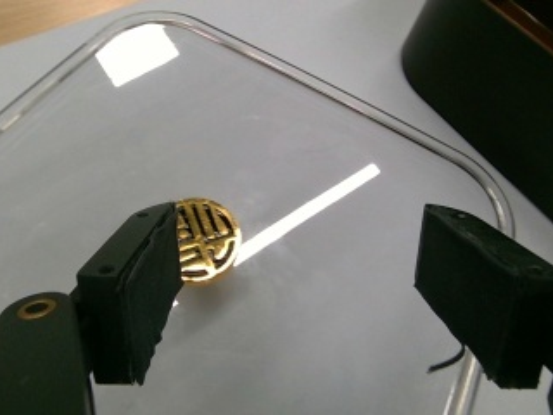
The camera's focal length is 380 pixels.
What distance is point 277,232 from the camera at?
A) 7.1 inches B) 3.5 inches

A

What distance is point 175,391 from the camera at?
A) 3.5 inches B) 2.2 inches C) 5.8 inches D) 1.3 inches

C

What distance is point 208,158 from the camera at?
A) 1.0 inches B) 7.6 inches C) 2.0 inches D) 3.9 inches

B

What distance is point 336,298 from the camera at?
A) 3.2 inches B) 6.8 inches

B

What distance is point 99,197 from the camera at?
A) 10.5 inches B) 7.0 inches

B

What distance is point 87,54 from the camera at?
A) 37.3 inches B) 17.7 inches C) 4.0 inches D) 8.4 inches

D

